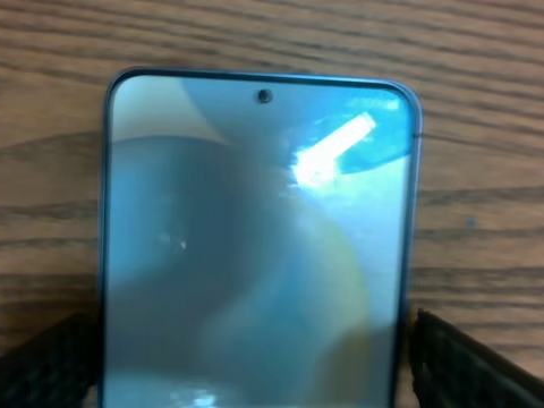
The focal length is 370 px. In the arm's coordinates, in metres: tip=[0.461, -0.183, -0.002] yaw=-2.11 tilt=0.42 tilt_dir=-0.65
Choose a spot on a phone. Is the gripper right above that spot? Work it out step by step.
Phone: pixel (261, 163)
Spot straight below the gripper: (239, 335)
Error right in the picture ≈ 0.005 m
Error up in the picture ≈ 0.045 m
Picture right, in the arm's axes = (cos(yaw), sin(yaw)) = (cos(-2.11), sin(-2.11)) = (-0.513, -0.858)
Picture up, in the arm's axes = (-sin(yaw), cos(yaw)) = (0.858, -0.513)
Move = error right · picture right + error up · picture up = 0.005 · (-0.513, -0.858) + 0.045 · (0.858, -0.513) = (0.036, -0.027) m
Goal = tip + move = (0.461, -0.183) + (0.036, -0.027) = (0.497, -0.210) m
Length of the move = √(0.036² + (-0.027)²) = 0.045 m
Lined up (within 0.02 m)? 0.045 ≥ 0.02, so no
